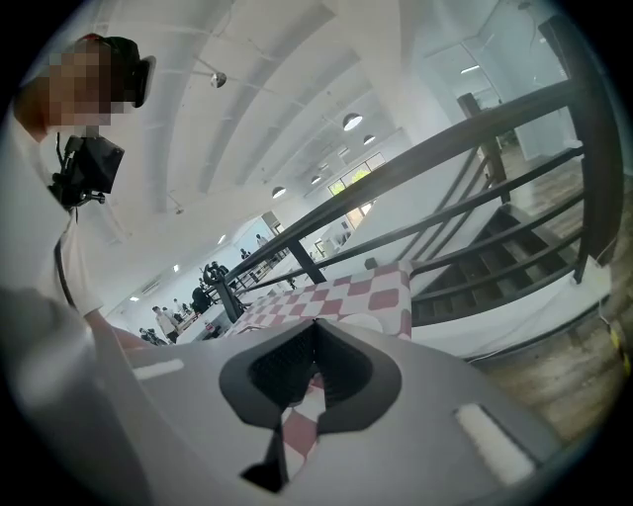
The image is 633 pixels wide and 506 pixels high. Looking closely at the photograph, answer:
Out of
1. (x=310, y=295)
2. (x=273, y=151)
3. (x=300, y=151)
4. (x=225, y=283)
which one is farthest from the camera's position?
(x=300, y=151)

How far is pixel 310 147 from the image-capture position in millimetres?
5173

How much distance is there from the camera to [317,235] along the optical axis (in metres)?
6.631

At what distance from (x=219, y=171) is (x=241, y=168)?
86.1cm

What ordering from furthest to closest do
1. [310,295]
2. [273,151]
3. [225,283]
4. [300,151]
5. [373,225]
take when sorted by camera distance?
1. [300,151]
2. [273,151]
3. [373,225]
4. [225,283]
5. [310,295]

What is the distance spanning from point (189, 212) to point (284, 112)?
4369 mm

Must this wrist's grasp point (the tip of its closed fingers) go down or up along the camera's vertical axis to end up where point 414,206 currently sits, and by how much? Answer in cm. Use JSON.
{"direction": "up", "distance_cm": 64.1}

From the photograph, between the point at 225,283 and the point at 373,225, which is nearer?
the point at 225,283

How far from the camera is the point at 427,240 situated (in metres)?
1.884

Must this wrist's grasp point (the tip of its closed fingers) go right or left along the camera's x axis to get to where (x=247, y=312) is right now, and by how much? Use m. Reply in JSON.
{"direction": "left", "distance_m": 0.478}

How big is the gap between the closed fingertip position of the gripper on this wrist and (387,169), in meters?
0.489

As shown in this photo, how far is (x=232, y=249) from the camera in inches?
208.69

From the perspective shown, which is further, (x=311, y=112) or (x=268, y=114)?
(x=311, y=112)

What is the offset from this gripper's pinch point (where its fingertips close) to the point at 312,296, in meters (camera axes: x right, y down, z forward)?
(-0.013, 0.152, 0.538)

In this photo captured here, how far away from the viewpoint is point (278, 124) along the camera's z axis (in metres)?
3.513

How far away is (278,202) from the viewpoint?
5.988 m

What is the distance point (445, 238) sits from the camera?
178.7 cm

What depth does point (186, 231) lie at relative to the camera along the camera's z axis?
410.3cm

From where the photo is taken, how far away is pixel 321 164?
616.9 centimetres

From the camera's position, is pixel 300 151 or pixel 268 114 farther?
pixel 300 151

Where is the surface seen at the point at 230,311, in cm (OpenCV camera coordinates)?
(-75.7, 54.3, 116.9)

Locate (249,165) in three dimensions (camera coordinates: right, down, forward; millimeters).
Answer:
(-2358, -3011, 4629)

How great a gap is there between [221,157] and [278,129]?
188.7 centimetres

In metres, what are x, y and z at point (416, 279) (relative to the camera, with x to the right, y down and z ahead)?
(1.584, 0.453, 2.089)

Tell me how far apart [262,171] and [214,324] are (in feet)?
18.460

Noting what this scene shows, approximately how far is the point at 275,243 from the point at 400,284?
625 millimetres

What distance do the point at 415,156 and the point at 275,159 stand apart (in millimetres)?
5871
